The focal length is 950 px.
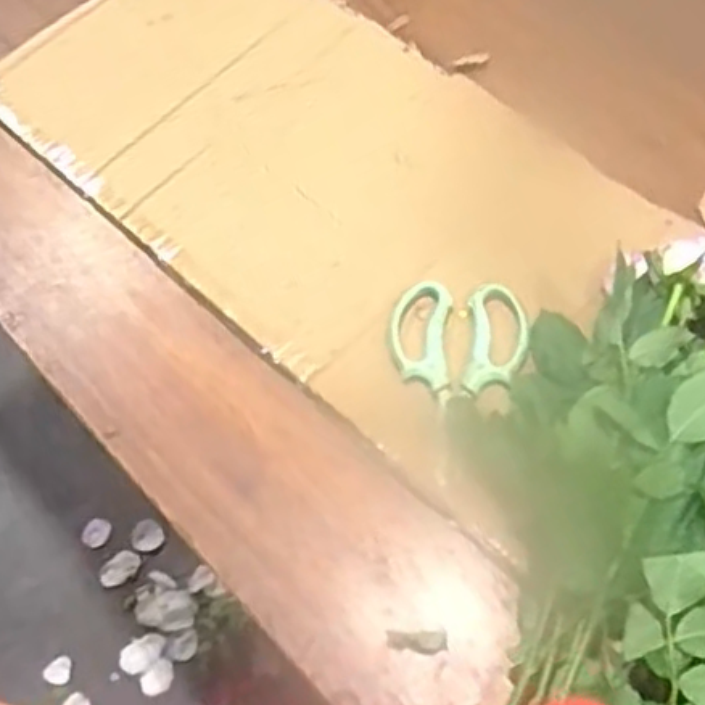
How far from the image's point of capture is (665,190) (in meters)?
0.796

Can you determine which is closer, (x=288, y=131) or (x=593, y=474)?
(x=593, y=474)

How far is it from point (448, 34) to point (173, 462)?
50.7 centimetres

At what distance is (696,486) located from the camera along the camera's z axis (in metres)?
0.587

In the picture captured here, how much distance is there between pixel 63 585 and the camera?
4.592 feet

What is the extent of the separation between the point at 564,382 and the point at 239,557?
0.853ft

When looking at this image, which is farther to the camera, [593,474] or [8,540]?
[8,540]

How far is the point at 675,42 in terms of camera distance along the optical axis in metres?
0.901

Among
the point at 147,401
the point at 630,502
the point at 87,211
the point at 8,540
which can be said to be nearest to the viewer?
the point at 630,502

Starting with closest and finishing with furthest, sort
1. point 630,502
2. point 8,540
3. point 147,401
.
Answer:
point 630,502
point 147,401
point 8,540

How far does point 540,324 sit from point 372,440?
6.13 inches

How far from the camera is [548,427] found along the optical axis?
648 mm

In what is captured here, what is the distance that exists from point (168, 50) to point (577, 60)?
38.9cm

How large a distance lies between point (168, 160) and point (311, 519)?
36.2 cm

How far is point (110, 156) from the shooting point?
33.42 inches

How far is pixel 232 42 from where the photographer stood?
89.8cm

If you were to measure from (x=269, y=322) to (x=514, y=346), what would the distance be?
0.193 meters

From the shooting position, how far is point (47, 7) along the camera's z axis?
0.992 m

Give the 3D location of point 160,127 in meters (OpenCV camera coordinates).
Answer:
(-0.174, -0.203, 0.853)

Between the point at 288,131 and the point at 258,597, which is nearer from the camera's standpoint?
the point at 258,597

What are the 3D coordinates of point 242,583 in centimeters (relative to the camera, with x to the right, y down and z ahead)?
(-7.5, 15.8, 65.4)

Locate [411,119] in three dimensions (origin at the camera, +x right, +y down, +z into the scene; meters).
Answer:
(0.053, -0.210, 0.846)

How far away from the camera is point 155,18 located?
36.12 inches
